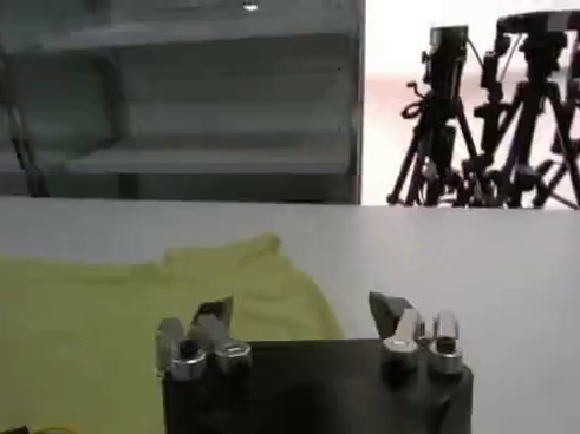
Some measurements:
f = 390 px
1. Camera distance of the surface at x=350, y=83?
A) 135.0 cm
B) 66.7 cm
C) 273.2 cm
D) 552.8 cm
A
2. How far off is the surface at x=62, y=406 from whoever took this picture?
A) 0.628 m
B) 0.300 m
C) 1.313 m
B
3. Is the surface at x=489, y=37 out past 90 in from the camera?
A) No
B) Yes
A
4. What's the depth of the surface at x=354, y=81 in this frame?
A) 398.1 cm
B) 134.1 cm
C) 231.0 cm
B
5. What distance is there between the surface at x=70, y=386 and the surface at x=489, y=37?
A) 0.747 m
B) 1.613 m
B
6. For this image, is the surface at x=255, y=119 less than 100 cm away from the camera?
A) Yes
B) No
B
